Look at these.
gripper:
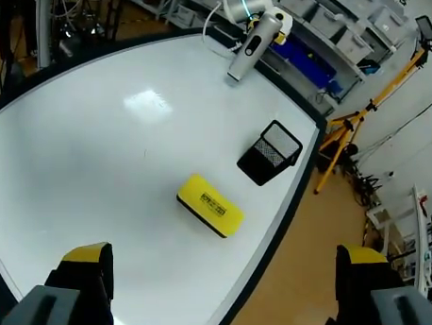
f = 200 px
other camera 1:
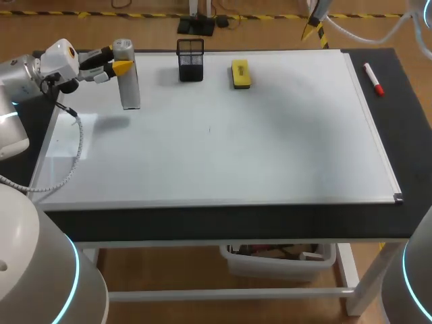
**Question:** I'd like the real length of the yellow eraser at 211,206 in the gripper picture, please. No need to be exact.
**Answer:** 0.11 m.

